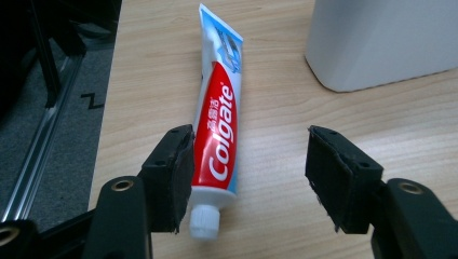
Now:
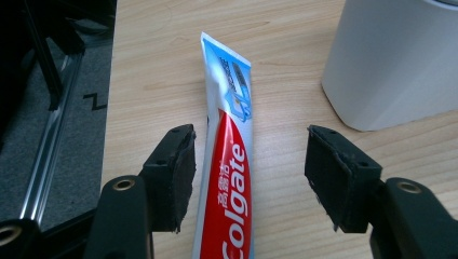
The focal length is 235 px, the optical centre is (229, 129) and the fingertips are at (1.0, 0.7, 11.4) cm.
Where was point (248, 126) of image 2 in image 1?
[238, 78]
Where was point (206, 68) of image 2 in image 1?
[203, 32]
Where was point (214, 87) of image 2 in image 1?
[209, 46]
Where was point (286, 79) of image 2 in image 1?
[274, 51]
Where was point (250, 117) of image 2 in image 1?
[239, 72]
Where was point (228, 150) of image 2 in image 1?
[218, 89]
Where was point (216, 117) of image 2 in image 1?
[209, 69]
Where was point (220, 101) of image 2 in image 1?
[214, 54]
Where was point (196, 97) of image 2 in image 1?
[192, 64]
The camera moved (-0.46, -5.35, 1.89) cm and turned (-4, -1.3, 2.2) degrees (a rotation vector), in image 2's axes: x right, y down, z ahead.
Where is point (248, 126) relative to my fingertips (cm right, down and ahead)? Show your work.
In image 1: (238, 78)
Lens distortion: small
Corrected for the turn = (238, 78) rotated by (4, 1.3, -2.2) degrees = (241, 60)
Parallax in y = 60 − 126 = -66 px
Pixels from centre = 60 − 129 = -69 px
Depth = (focal length × move down − pixels from centre × move ahead) ÷ parallax = (235 × (-5.35) − (-69) × 1.89) ÷ (-66) = (-1257.25 − (-130.41)) ÷ (-66) = -1126.84 ÷ (-66) = 17.1 cm
Right of the camera = (x − centre x) × depth ÷ focal length = (248 − 229) × 17.1 ÷ 235 = 1.4 cm
Down from the camera = (y − centre y) × depth ÷ focal length = (126 − 129) × 17.1 ÷ 235 = -0.2 cm
From the fingertips = (right, down, depth) − fingertips = (1.4, -0.2, 17.1) − (1.0, 0.7, 11.4) = (0.4, -0.9, 5.7) cm
Between the fingers? no
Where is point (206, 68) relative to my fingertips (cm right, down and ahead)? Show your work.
In image 1: (203, 32)
Lens distortion: small
Corrected for the turn = (203, 32) rotated by (4, 1.3, -2.2) degrees = (204, 13)
Parallax in y = 13 − 68 = -55 px
Pixels from centre = 13 − 129 = -116 px
Depth = (focal length × move down − pixels from centre × move ahead) ÷ parallax = (235 × (-5.35) − (-116) × 1.89) ÷ (-55) = (-1257.25 − (-219.24)) ÷ (-55) = -1038.01 ÷ (-55) = 18.9 cm
Right of the camera = (x − centre x) × depth ÷ focal length = (206 − 229) × 18.9 ÷ 235 = -1.8 cm
Down from the camera = (y − centre y) × depth ÷ focal length = (68 − 129) × 18.9 ÷ 235 = -4.9 cm
From the fingertips = (right, down, depth) − fingertips = (-1.8, -4.9, 18.9) − (1.0, 0.7, 11.4) = (-2.8, -5.6, 7.5) cm
Between the fingers? no
